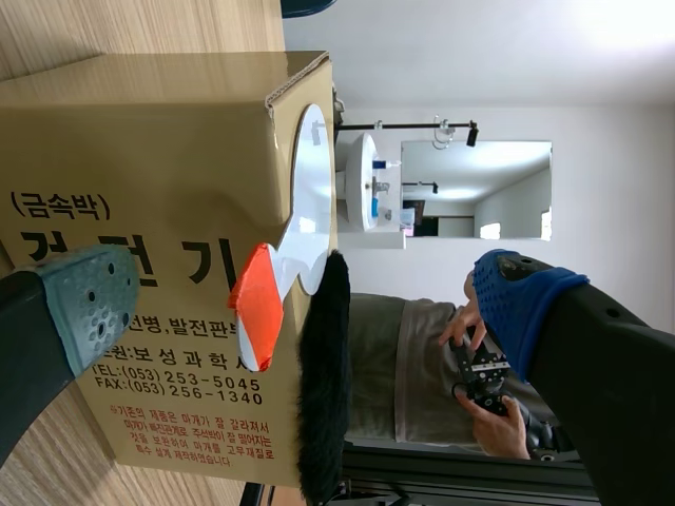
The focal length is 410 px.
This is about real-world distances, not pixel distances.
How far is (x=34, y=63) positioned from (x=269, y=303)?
0.460ft

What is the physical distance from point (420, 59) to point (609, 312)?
2066 millimetres

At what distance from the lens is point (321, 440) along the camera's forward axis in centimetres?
16.1

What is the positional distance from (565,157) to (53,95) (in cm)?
266.3

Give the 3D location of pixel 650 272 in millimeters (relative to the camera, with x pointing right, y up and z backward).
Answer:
(1726, -124, -2293)

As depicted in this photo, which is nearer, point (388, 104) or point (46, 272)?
point (46, 272)

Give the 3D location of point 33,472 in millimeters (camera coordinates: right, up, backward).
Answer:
(-121, -87, -159)

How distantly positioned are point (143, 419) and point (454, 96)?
240.5 centimetres

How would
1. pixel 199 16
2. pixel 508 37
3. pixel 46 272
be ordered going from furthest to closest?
pixel 508 37
pixel 199 16
pixel 46 272

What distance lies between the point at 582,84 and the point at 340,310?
2433 millimetres

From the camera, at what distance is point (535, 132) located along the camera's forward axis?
2.37 m

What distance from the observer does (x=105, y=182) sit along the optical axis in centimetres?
11.6

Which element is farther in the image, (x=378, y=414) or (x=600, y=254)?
(x=600, y=254)

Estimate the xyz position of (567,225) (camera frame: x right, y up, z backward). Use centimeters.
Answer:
(129.3, 14.7, -236.3)

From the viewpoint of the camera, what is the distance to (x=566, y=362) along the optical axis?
0.261 feet

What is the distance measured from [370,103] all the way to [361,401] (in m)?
1.84

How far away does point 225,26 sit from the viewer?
1.046 feet

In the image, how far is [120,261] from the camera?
10.2cm

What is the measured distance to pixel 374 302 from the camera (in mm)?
1157

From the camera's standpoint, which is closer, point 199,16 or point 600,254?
point 199,16

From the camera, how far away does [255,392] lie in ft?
0.51

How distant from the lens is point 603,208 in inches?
91.65

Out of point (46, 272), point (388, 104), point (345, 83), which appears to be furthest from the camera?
point (388, 104)
